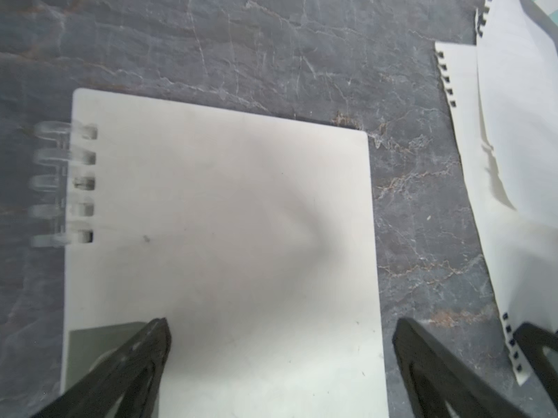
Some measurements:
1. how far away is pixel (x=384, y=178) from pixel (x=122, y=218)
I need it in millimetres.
The distance separating pixel (x=122, y=218) and pixel (x=384, y=178) is roughly 151 millimeters.
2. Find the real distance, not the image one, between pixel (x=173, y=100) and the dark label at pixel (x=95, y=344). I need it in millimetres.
A string stretched from pixel (x=173, y=100) to the dark label at pixel (x=95, y=344) would measure 103 millimeters.
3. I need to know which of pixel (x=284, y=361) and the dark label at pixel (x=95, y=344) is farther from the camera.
Looking at pixel (x=284, y=361) and the dark label at pixel (x=95, y=344), the one further back is pixel (x=284, y=361).
